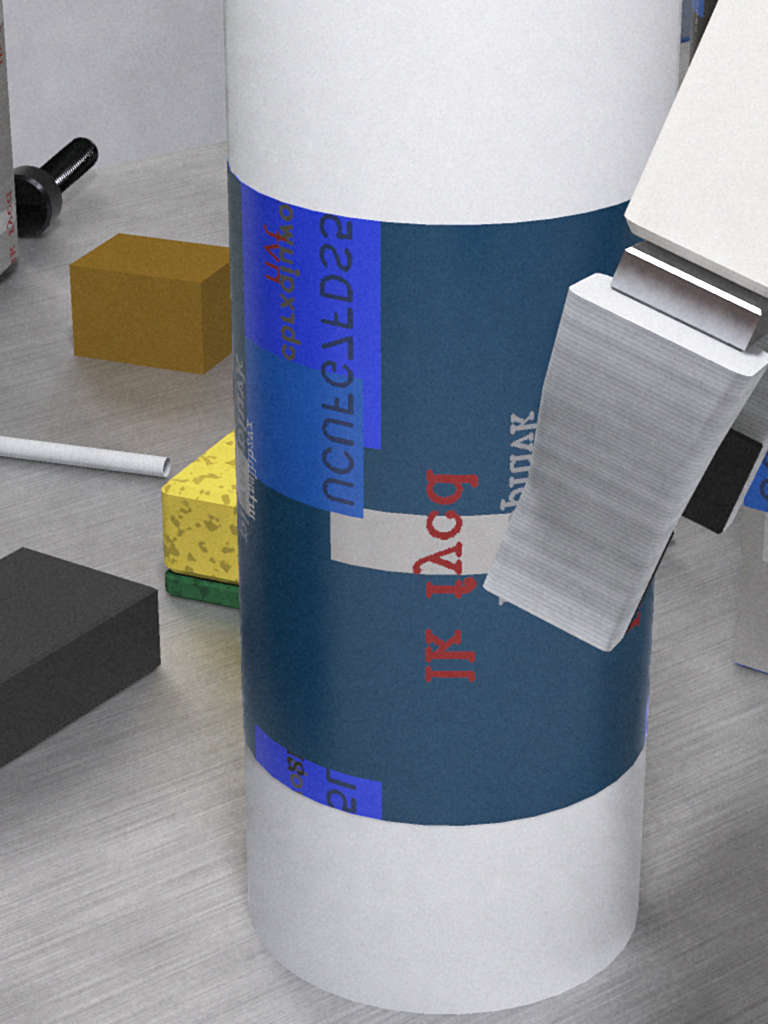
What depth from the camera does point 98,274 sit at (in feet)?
2.447

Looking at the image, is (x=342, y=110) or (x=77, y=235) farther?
(x=77, y=235)

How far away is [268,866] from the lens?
1.534ft

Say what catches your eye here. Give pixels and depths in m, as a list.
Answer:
- bolt [49,186]: 0.855 m

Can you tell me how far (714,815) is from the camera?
0.521 m

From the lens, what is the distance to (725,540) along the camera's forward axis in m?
0.641

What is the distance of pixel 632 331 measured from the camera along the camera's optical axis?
1.025 feet

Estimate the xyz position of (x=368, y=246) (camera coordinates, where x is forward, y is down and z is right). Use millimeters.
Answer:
(400, -42, -2)

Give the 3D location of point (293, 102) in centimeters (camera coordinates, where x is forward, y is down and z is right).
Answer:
(39.8, -6.5, -1.4)

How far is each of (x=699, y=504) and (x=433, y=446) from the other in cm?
4.4

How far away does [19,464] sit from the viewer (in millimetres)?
686

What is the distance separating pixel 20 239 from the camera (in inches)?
33.88

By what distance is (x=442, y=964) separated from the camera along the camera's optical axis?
1.489ft

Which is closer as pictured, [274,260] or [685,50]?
[274,260]

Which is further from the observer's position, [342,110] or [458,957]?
[458,957]

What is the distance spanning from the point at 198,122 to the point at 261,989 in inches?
31.51

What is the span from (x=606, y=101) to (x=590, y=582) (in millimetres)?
96

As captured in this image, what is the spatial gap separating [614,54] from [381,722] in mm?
121
